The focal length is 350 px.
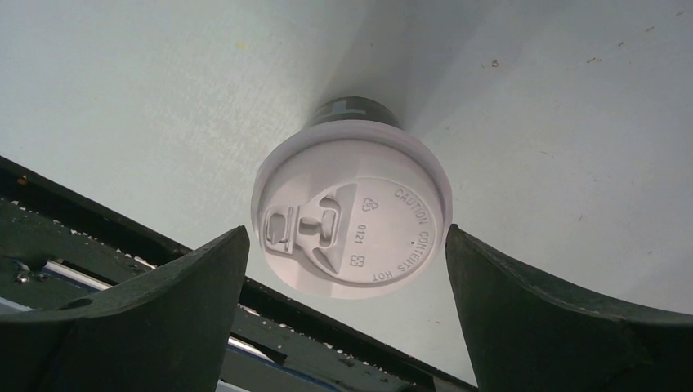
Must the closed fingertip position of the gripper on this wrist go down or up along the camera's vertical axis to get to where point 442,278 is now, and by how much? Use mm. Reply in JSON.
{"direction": "down", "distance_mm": 54}

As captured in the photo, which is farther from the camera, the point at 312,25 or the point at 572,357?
the point at 312,25

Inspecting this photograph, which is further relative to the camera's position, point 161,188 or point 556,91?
point 161,188

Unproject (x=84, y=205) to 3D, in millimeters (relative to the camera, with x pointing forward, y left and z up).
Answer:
(276, 210, -7)

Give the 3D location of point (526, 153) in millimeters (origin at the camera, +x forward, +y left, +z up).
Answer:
(241, -122, 30)

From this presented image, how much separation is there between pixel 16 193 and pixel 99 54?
5.71 inches

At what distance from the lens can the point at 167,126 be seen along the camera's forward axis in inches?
9.21

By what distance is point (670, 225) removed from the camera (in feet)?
0.893

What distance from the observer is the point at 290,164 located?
13.7cm

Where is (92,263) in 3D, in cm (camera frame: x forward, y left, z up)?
(29.8, 22.0, -5.8)

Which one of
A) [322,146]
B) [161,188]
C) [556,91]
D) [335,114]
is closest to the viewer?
[322,146]

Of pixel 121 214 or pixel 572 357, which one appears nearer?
pixel 572 357

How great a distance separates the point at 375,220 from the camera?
0.456 ft

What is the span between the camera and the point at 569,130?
23.2 cm

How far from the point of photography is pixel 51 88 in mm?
222

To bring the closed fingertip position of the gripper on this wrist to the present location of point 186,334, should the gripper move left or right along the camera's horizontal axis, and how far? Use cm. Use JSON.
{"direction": "left", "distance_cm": 4.1}

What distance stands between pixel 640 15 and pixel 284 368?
1.340 feet

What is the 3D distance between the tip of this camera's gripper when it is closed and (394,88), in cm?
11.3

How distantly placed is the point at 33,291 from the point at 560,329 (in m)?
0.411

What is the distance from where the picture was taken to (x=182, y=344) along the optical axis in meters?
0.090

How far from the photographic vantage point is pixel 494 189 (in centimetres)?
25.7

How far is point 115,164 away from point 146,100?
60 millimetres

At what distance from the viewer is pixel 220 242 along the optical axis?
0.124m

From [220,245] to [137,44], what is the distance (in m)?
0.161

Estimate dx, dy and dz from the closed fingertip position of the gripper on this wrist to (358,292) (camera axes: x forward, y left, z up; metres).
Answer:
(0.006, -0.006, -0.026)

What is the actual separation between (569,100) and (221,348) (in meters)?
0.238

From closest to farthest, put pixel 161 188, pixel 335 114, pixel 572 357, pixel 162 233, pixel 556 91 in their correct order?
pixel 572 357
pixel 335 114
pixel 556 91
pixel 161 188
pixel 162 233
